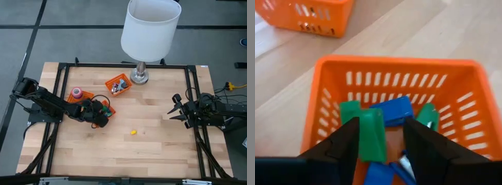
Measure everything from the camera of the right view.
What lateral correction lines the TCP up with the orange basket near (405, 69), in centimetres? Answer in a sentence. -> Centering the tool tip on the orange basket near (405, 69) calls for a sideways translation of 1.8 centimetres to the right.
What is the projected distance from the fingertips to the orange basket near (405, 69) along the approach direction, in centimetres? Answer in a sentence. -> Ignoring sideways offset, the orange basket near (405, 69) is ahead of the fingertips along the tool axis by 2.2 centimetres.
